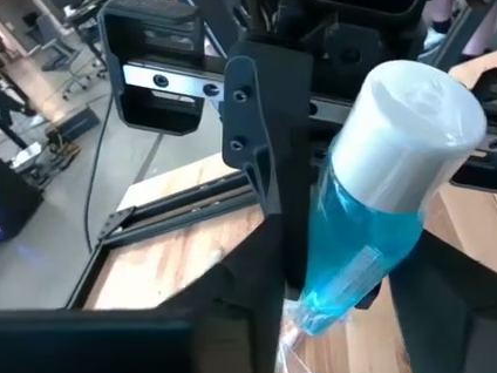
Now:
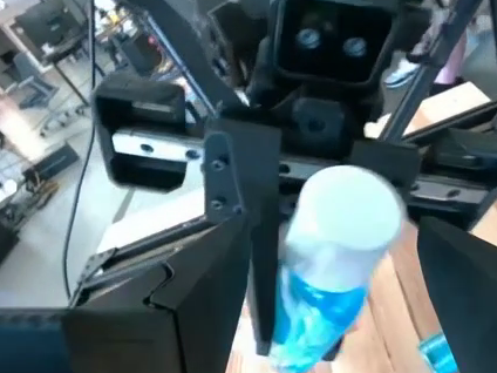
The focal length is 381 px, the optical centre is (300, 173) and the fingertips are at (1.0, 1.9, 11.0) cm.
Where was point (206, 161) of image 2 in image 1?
[226, 94]
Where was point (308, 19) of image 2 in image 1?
out of view
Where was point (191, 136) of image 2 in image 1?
[209, 71]
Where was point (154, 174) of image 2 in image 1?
[168, 116]
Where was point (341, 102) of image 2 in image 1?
[379, 31]
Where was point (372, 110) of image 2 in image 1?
[411, 46]
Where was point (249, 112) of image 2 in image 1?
[275, 39]
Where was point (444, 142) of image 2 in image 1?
[491, 84]
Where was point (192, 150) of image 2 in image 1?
[211, 85]
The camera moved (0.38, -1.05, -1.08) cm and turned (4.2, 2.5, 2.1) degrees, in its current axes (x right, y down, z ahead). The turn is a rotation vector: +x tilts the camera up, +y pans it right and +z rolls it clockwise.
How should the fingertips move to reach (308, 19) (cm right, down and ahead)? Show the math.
Match in image 1: out of view, so can't triangulate
Depth by eye ≈ 14.2 cm
Right of the camera = (x − centre x) × depth / focal length = (308 − 300) × 14.2 / 381 = 0.3 cm
Down from the camera = (y − centre y) × depth / focal length = (19 − 173) × 14.2 / 381 = -5.7 cm
From the fingertips = (right, down, depth) − fingertips = (0.3, -5.7, 14.2) − (1.0, 1.9, 11.0) = (-0.7, -7.6, 3.2) cm
Is that point where the fingertips would close? no
